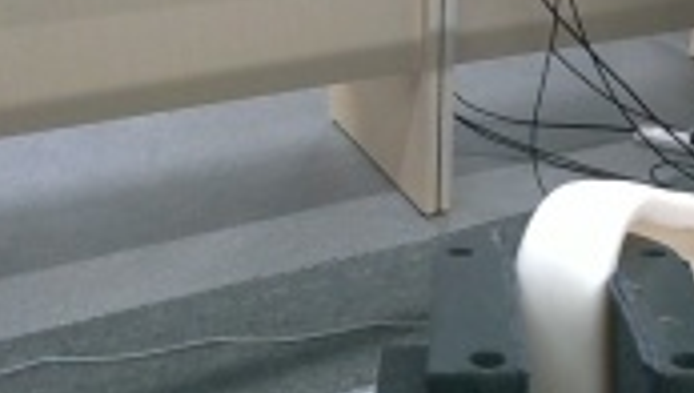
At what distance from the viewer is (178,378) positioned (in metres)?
1.461

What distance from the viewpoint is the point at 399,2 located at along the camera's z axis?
160.5cm

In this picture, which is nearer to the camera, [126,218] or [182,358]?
[182,358]

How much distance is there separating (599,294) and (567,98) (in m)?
2.189

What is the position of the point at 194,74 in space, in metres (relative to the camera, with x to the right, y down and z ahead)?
(-0.253, -0.208, 1.560)

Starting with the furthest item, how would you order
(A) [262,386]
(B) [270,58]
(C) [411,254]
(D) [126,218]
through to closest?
(D) [126,218], (C) [411,254], (B) [270,58], (A) [262,386]

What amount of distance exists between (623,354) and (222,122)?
7.429ft

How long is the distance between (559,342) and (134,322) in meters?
1.572

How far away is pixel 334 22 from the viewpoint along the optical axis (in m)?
1.590

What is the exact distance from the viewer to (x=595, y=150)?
1990mm

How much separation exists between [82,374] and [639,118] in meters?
1.364

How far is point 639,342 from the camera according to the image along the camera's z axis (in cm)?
7.8

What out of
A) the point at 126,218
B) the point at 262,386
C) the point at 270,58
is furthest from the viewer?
the point at 126,218

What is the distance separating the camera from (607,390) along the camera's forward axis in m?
0.088

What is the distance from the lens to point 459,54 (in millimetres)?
1682

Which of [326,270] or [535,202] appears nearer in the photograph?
[326,270]

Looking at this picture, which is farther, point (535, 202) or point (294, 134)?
point (294, 134)

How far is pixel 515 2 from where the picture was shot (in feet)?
5.435

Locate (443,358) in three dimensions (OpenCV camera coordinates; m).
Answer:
(0.009, 0.015, 0.079)

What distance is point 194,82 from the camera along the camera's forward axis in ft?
5.145

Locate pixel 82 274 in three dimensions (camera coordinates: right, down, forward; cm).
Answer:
(-49.5, 15.2, 174.4)

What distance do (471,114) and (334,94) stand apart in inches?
13.70

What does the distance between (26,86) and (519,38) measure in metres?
0.883
